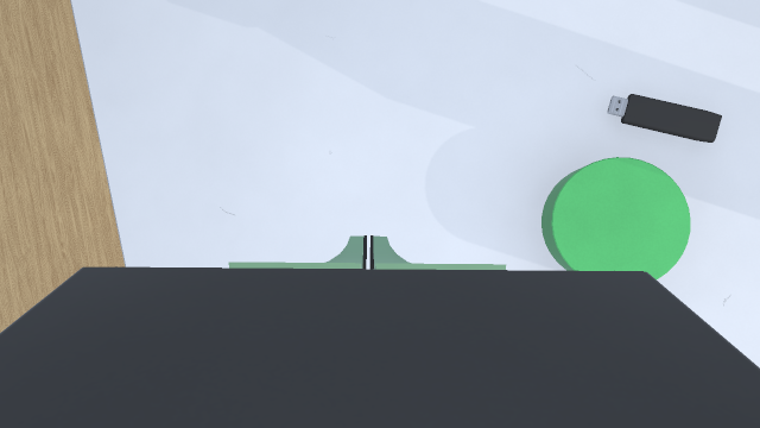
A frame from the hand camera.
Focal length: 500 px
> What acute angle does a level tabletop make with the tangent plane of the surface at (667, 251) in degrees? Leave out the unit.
0
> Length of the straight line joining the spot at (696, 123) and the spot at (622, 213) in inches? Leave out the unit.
2.3
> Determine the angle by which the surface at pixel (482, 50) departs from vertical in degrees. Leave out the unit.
90
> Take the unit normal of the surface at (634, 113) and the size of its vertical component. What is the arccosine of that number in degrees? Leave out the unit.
0
